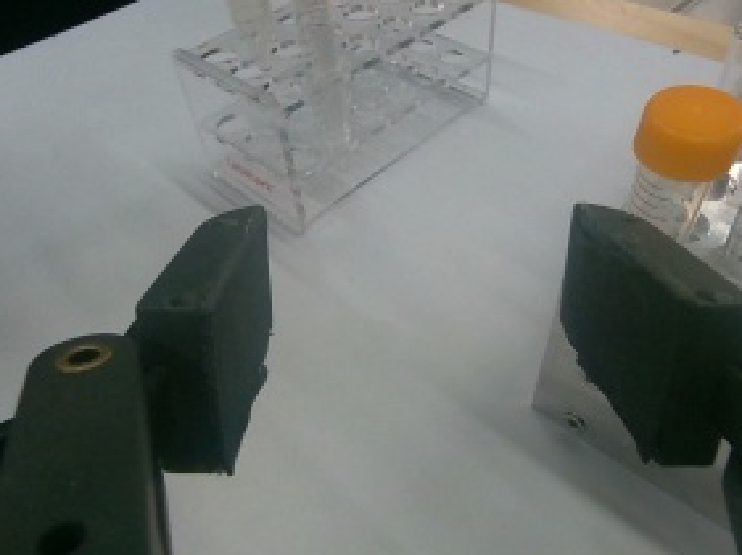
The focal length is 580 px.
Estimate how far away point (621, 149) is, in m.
0.315
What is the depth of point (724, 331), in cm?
7.2
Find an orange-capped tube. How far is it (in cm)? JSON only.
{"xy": [693, 120], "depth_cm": 11.9}
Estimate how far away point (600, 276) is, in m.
0.089
